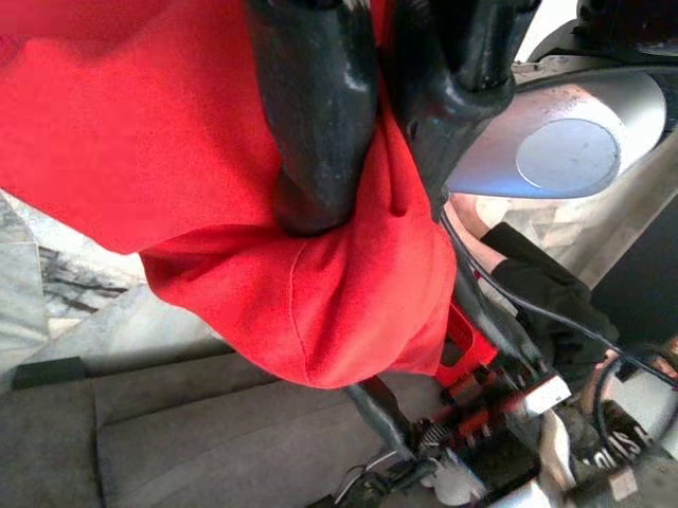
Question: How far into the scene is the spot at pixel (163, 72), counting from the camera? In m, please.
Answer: Approximately 0.078m.

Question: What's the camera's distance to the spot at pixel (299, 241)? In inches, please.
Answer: I'd estimate 3.3in.

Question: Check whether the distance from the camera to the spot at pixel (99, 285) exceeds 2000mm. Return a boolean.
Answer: False

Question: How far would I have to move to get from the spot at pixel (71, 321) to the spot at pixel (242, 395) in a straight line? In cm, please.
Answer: It comes to 41.9cm.

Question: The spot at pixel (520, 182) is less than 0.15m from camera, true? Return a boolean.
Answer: False

